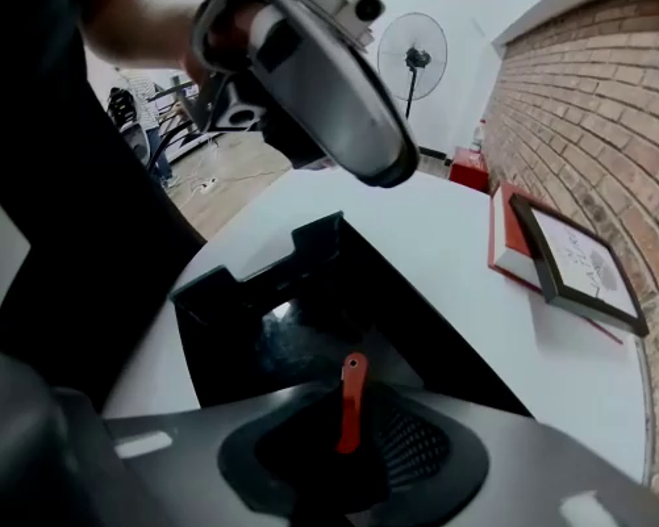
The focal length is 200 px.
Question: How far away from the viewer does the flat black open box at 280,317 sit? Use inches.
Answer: 6.0 in

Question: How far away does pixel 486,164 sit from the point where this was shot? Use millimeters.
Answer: 857 mm

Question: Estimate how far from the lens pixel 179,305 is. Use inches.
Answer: 4.5 in

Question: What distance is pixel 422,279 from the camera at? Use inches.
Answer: 6.5 in

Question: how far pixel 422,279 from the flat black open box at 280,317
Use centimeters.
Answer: 12.8 cm

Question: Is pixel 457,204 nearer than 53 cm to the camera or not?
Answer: Yes

